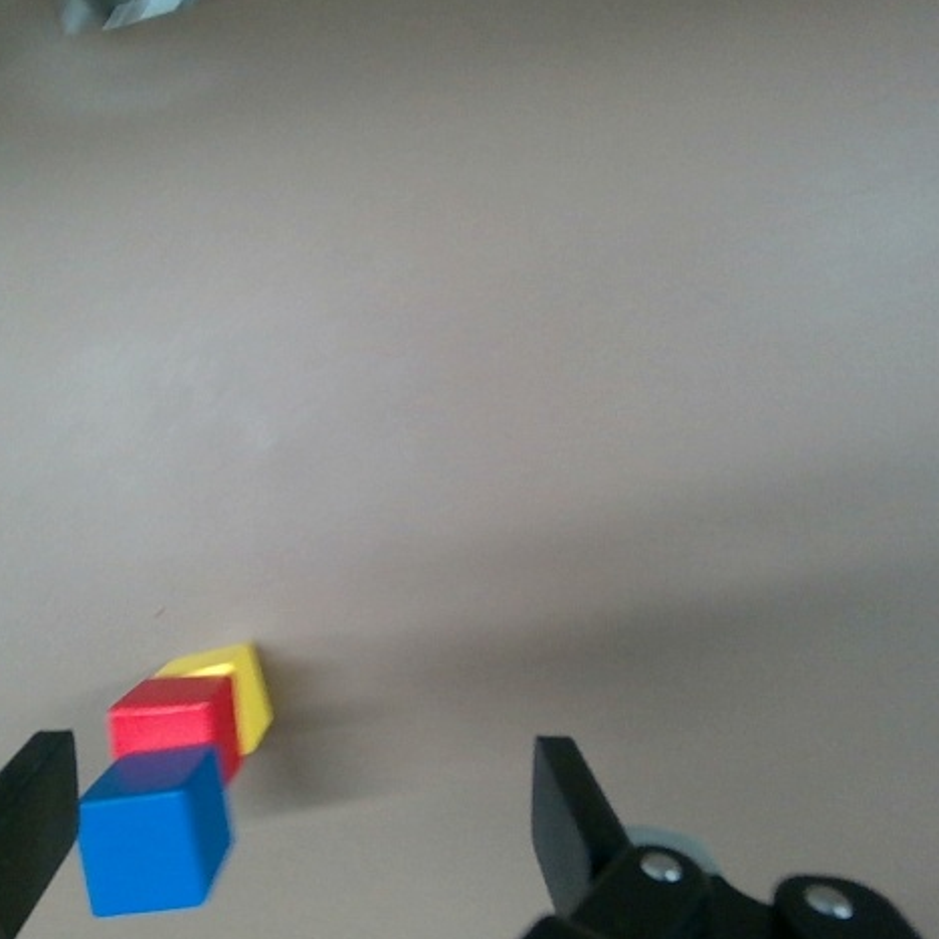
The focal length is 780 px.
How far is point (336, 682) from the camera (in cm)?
44.4
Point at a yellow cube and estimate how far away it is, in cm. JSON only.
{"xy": [236, 660], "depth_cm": 41.9}
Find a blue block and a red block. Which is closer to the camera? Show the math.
Blue block: at (155, 837), depth ≈ 29.0 cm
Red block: at (165, 712), depth ≈ 34.1 cm
Comparison: 29.0 < 34.1
Closer to the camera: blue block
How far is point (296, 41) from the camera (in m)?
0.429
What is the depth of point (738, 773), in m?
0.429
